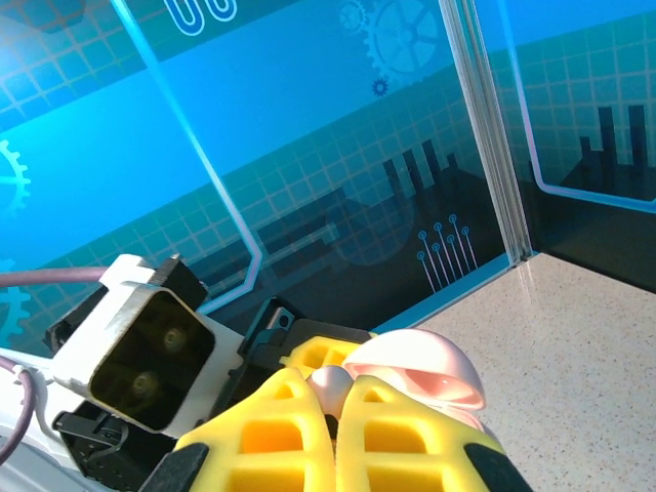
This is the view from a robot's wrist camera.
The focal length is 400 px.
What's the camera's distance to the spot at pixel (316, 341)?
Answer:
174 millimetres
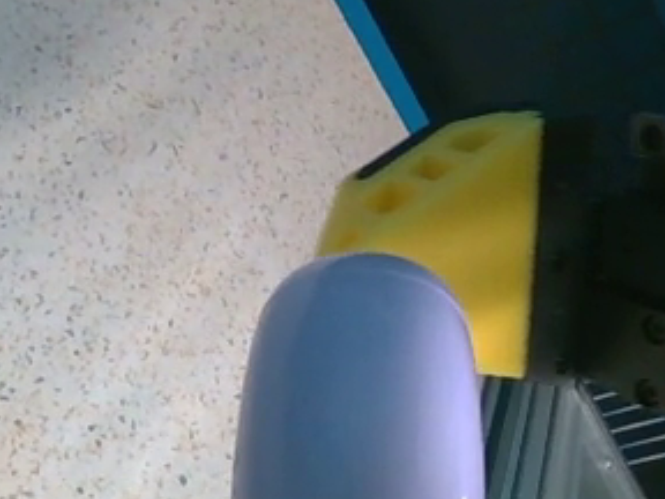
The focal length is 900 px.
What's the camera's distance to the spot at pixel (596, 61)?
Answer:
613 millimetres
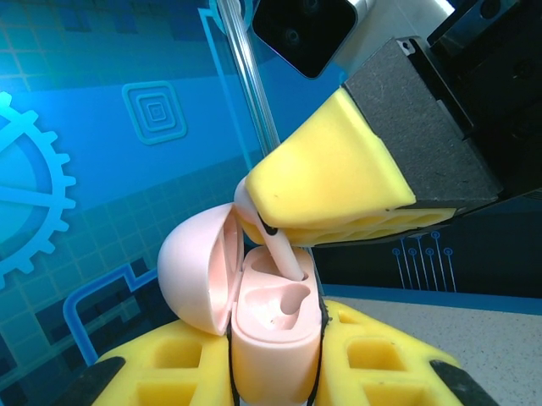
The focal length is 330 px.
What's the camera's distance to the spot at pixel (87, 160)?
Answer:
531 millimetres
